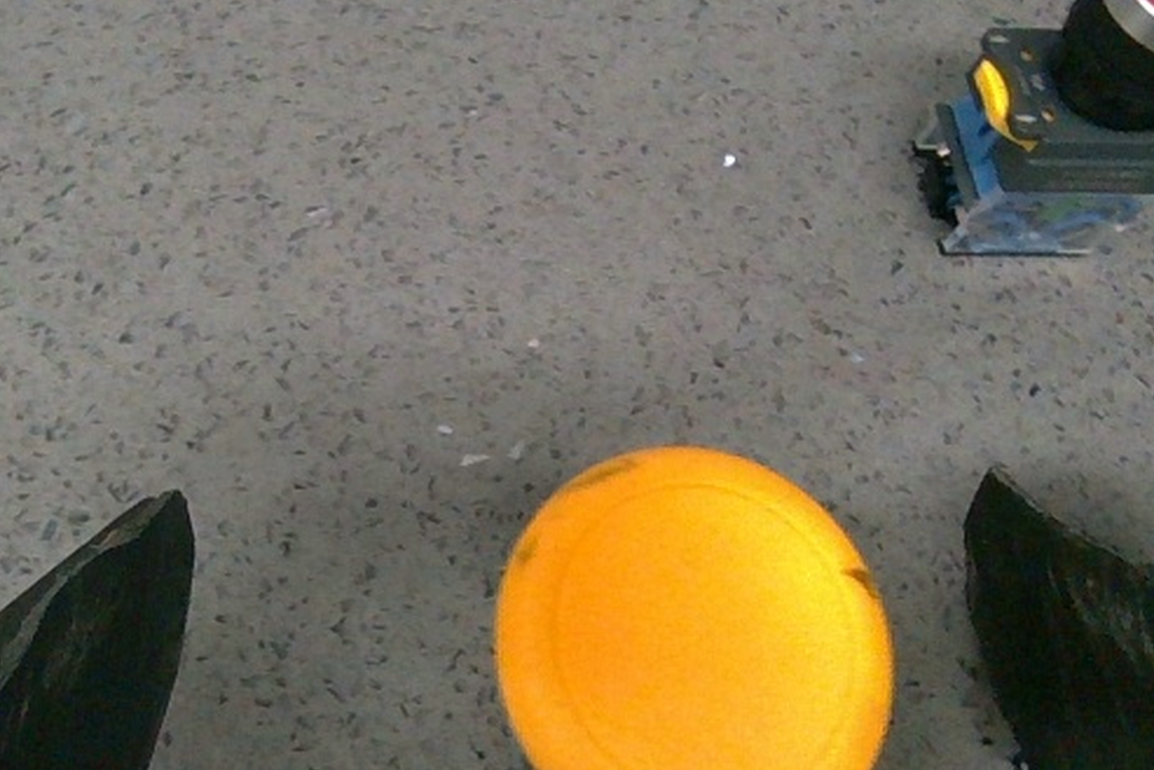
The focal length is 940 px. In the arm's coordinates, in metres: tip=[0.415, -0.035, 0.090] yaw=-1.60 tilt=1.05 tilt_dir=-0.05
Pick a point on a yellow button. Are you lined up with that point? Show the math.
Yellow button: at (694, 651)
Where the gripper would land if lowered straight down: (571, 487)
Gap right in the image ≈ 0.009 m
Gap up in the image ≈ -0.019 m
Image right, in the arm's axes = (cos(yaw), sin(yaw)) = (cos(-1.60), sin(-1.60)) = (-0.029, -1.000)
Image up, in the arm's axes = (-sin(yaw), cos(yaw)) = (1.000, -0.029)
Move = gap right × image right + gap up × image up = 0.009 × (-0.029, -1.000) + (-0.019) × (1.000, -0.029) = (-0.019, -0.008) m
Goal = tip + move = (0.415, -0.035) + (-0.019, -0.008) = (0.396, -0.043) m
Length of the move = √((-0.019)² + (-0.008)²) = 0.021 m
Lined up (within 0.02 m)? 0.021 ≥ 0.02, so no
